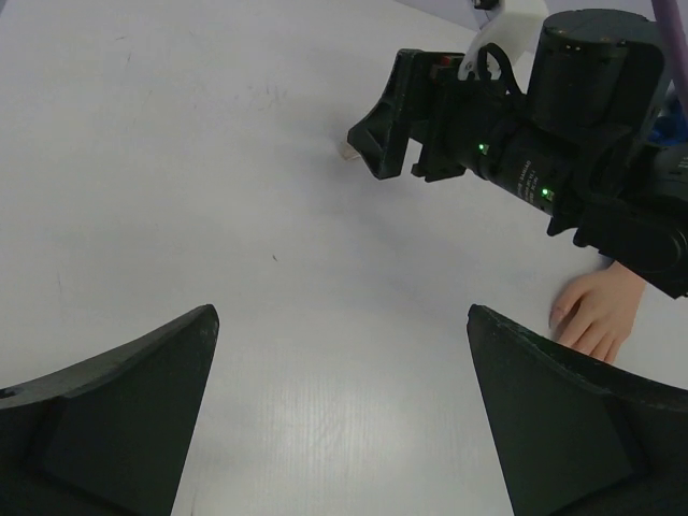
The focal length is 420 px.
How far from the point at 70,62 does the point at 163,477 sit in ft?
1.485

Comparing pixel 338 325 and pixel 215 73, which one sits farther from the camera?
pixel 215 73

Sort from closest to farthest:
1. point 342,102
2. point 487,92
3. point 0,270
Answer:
point 487,92 → point 0,270 → point 342,102

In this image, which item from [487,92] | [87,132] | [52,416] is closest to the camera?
[52,416]

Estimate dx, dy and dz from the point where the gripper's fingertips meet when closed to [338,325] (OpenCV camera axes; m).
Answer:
(-0.006, 0.042, 0.266)

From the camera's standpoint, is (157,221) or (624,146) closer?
(624,146)

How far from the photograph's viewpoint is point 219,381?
36.4 cm

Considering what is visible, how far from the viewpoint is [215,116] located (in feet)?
1.448

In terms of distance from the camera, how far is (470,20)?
2.031 ft

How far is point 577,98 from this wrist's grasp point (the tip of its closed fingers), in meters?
0.182

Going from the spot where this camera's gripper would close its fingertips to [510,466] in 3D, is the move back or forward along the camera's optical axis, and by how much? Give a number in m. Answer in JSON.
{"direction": "back", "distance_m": 0.038}

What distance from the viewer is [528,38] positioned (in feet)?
0.943

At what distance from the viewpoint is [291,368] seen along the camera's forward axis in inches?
15.27

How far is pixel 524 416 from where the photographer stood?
103 mm

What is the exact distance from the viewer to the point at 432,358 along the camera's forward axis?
1.442 feet

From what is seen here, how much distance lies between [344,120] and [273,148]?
0.323 ft

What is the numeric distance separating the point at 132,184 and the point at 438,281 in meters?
0.326

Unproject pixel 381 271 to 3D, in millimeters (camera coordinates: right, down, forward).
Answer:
(37, 7, 450)

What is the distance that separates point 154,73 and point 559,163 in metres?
0.399

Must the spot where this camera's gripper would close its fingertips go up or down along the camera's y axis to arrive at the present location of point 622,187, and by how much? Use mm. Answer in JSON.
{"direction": "up", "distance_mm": 61}

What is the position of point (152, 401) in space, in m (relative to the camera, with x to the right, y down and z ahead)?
(-0.047, 0.033, 0.101)

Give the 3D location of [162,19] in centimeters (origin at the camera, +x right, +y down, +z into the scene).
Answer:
(-20.2, -26.9, 45.8)

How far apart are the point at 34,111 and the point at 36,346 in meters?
0.217

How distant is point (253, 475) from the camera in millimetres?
350

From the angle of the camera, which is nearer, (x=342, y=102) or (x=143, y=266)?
(x=143, y=266)

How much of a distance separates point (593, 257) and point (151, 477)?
0.605 metres

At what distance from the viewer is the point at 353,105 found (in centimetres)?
50.8
